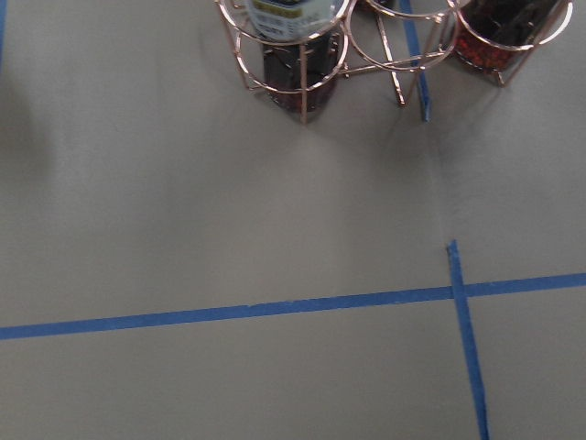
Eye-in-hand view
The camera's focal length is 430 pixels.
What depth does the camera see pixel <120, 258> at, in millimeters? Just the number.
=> 362
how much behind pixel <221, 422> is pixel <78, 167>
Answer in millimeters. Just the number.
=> 59
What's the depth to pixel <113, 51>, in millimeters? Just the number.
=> 412
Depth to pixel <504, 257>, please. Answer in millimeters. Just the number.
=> 339
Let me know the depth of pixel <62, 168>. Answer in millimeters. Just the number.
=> 386
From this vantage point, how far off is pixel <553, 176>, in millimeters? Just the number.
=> 351
